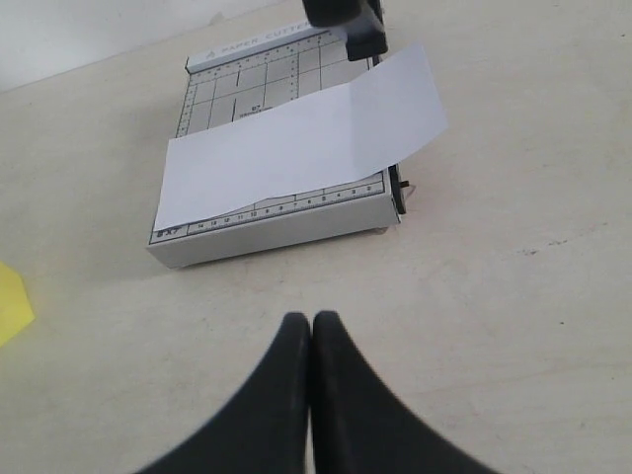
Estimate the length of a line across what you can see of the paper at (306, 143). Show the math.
Real size ≈ 21.4 cm
Edge pixels: (160, 201), (437, 92)
Size in the image = √((437 − 160)² + (201 − 92)²) = 298 px
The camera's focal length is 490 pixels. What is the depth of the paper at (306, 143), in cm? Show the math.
Distance from the camera = focal length × real size ÷ size in the image = 490 × 21.4 ÷ 298 = 35.2 cm
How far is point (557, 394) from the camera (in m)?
0.241
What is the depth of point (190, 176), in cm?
37.7
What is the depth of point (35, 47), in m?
0.642
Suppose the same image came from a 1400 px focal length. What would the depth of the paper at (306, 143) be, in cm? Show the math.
Distance from the camera = focal length × real size ÷ size in the image = 1400 × 21.4 ÷ 298 = 100.5 cm
